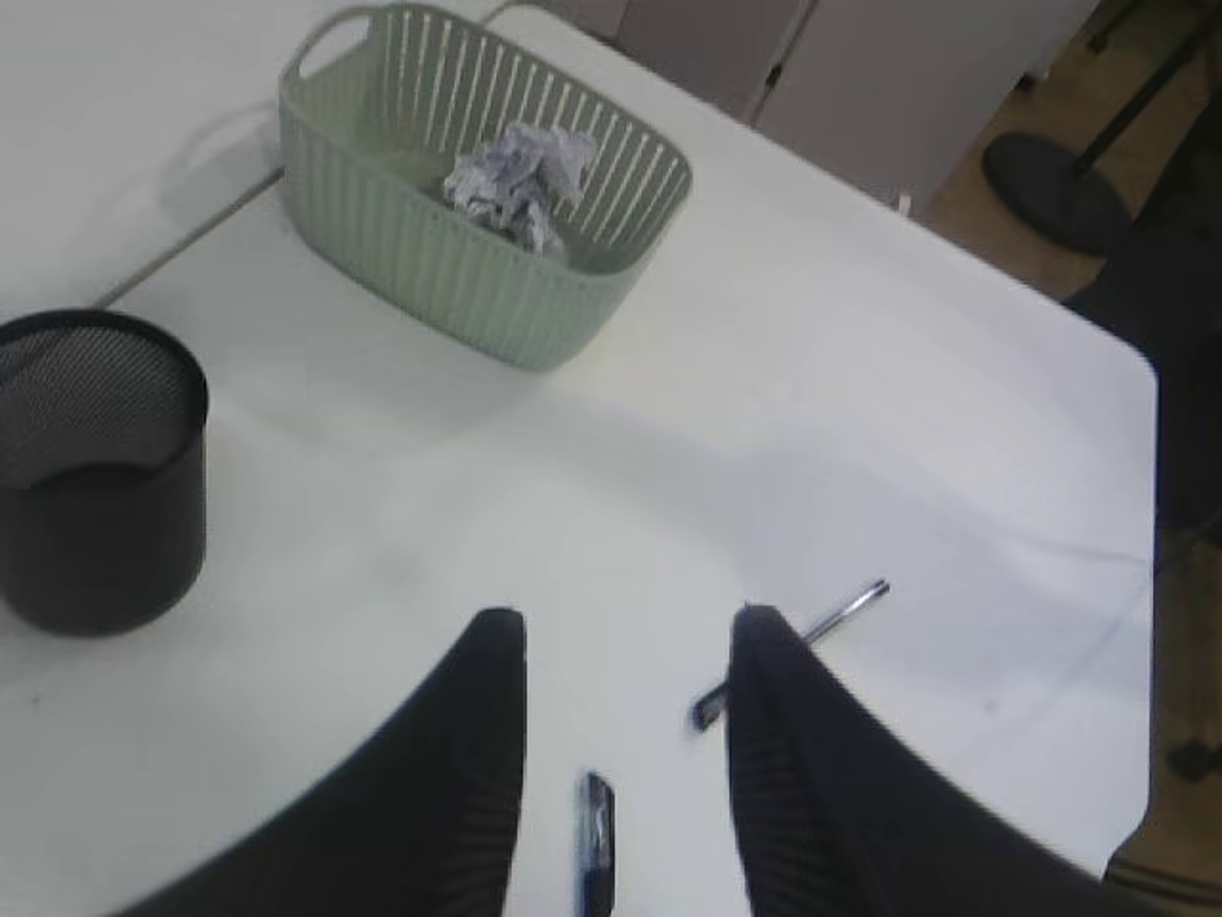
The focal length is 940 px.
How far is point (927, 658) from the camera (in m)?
0.516
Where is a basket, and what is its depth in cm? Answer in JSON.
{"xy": [375, 125], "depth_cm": 57.6}
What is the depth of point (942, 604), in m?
0.542
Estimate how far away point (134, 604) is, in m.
0.372
